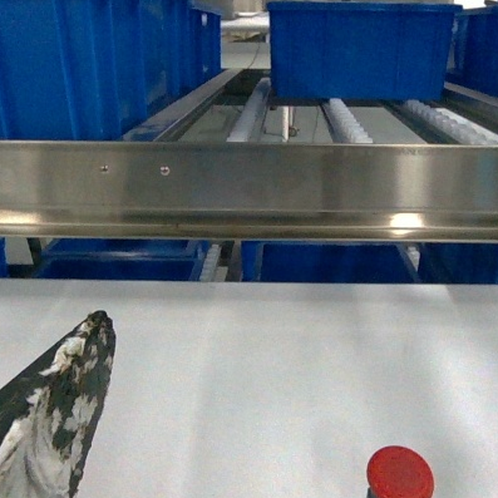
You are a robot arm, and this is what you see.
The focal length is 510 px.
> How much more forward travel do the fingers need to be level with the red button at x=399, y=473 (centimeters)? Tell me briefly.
Roughly 9.8 centimetres ahead of the tips.
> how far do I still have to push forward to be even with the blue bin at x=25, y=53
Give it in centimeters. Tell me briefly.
37.5 centimetres or so.
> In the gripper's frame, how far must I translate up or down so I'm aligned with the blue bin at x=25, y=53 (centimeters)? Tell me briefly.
It's 3.5 centimetres down in the gripper's frame.
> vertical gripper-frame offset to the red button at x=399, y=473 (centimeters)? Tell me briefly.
A correction of 20.8 centimetres down.
